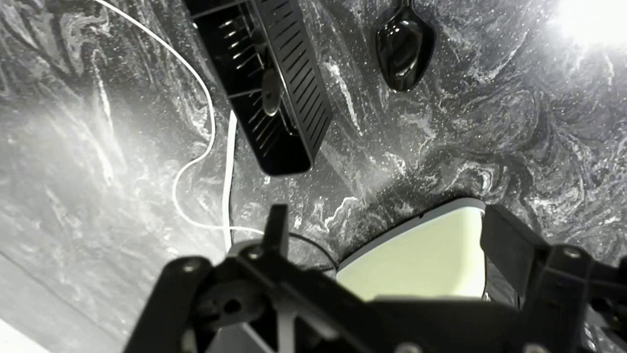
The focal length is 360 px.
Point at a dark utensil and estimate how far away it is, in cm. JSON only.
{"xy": [405, 37], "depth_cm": 36.6}
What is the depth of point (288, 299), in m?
0.09
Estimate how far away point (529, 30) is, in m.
0.34
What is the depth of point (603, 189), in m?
0.41
